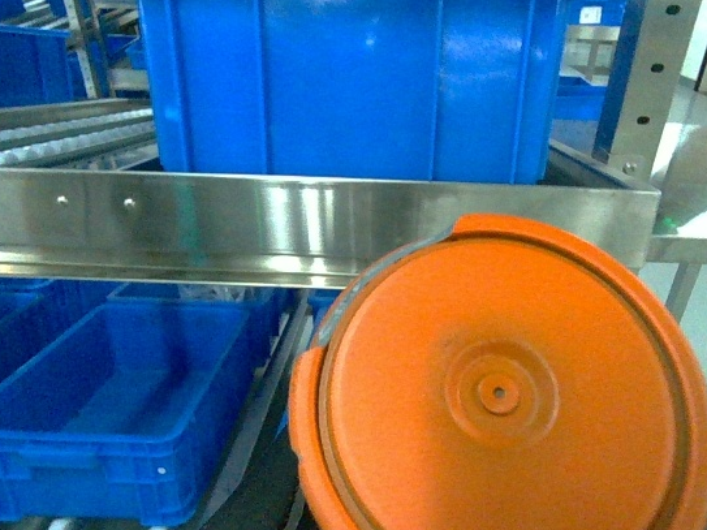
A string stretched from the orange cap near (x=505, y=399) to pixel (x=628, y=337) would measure 0.017 m.
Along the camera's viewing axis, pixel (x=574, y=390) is 0.064 m out.
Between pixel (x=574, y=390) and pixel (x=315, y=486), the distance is 0.035 m.
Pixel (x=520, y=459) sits 0.063 m from the camera.
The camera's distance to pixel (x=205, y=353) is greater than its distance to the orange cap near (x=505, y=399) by 1.055 m.
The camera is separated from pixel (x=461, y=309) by 0.066 m.
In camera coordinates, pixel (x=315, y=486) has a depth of 0.065 m.
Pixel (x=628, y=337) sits 0.064 m from the camera.
